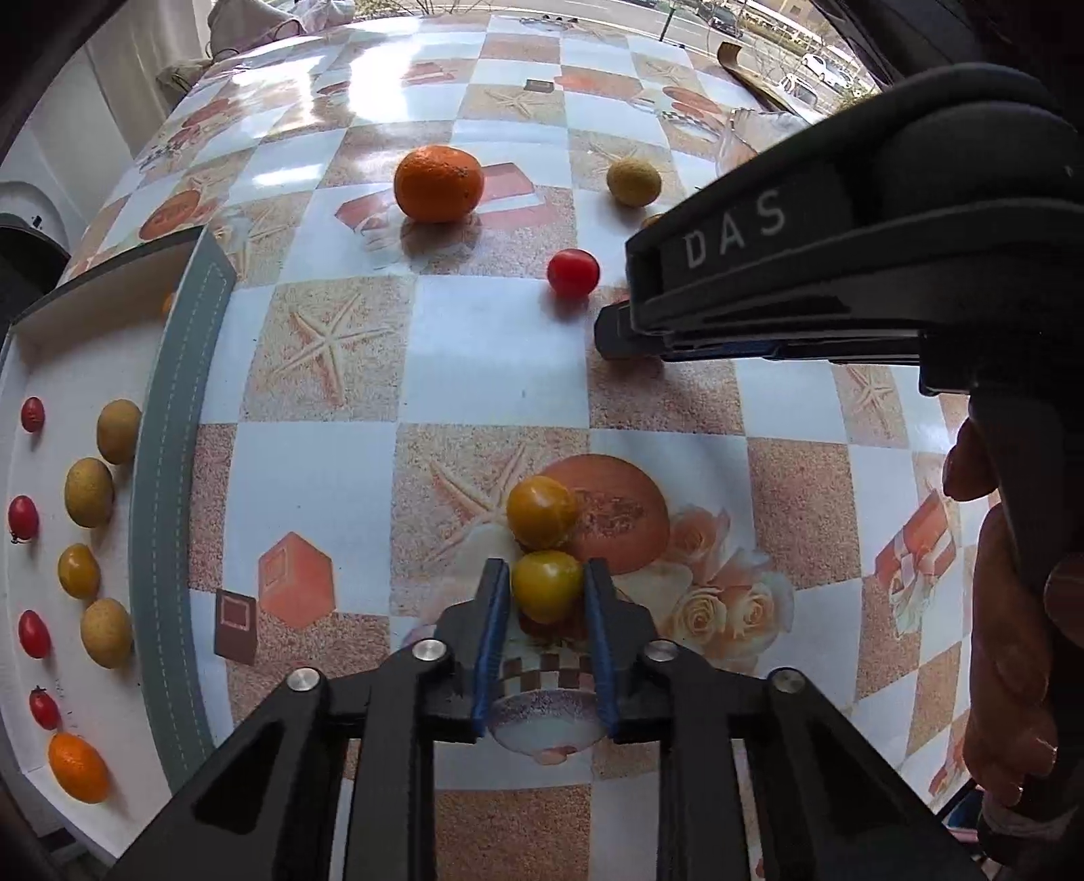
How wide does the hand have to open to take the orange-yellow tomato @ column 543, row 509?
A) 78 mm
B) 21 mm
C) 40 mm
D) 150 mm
B
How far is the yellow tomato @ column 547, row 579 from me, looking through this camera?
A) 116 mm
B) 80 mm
A
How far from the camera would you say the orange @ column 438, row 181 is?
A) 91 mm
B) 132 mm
B
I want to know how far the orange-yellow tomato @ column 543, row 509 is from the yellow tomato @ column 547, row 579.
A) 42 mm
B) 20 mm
B
